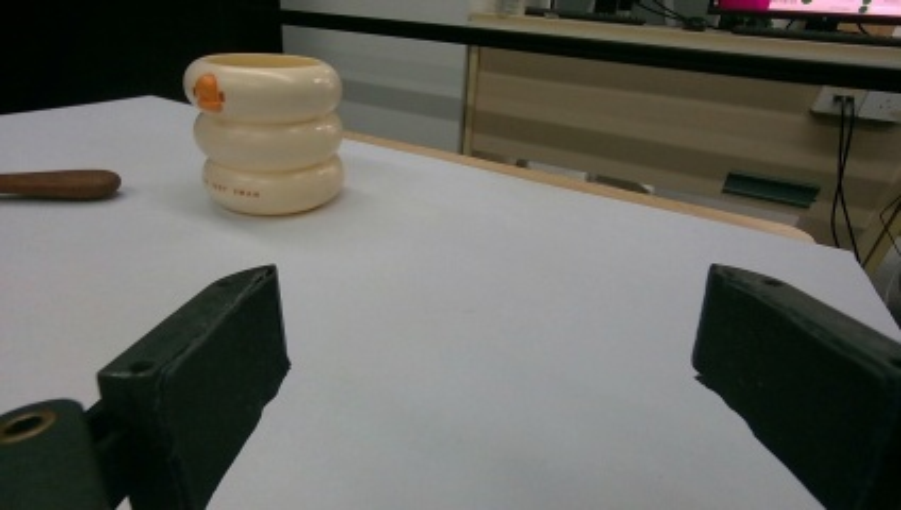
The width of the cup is 10 centimeters.
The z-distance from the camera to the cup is 30 centimeters.
